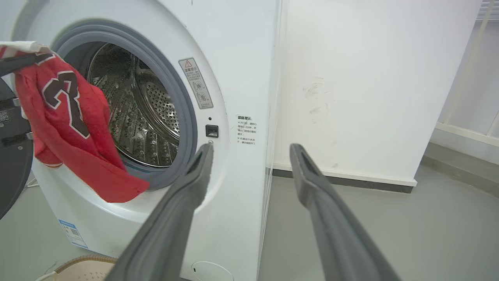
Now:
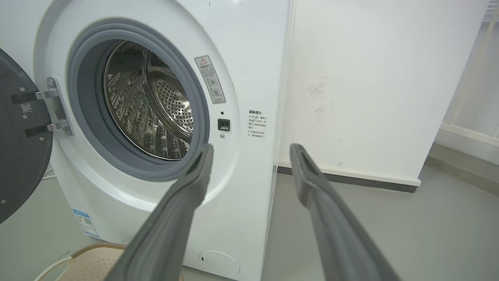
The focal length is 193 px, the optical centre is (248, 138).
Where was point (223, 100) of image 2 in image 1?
[211, 105]
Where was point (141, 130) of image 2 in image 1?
[130, 135]
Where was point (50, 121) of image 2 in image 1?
[29, 129]
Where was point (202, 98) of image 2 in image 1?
[189, 103]
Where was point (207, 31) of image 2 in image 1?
[191, 32]
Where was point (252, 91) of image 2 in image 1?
[240, 96]
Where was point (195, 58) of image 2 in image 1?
[180, 61]
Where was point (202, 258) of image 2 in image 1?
[195, 269]
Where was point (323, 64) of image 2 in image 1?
[317, 64]
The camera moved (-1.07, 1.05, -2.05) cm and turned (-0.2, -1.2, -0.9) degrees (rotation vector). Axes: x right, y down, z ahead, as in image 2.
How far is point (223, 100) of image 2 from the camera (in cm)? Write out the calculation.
In image 1: (211, 105)
Lens distortion: small
Corrected for the turn = (211, 105) rotated by (0.2, 1.2, 0.9) degrees = (216, 104)
Disparity in x = 216 − 223 = -7 px, too small to triangulate
Estimated depth ≈ 34.0 cm
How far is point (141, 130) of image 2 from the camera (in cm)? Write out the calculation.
In image 1: (130, 135)
Lens distortion: small
Corrected for the turn = (130, 135) rotated by (0.2, 1.2, 0.9) degrees = (136, 133)
Disparity in x = 136 − 141 = -5 px, too small to triangulate
Estimated depth ≈ 71.9 cm
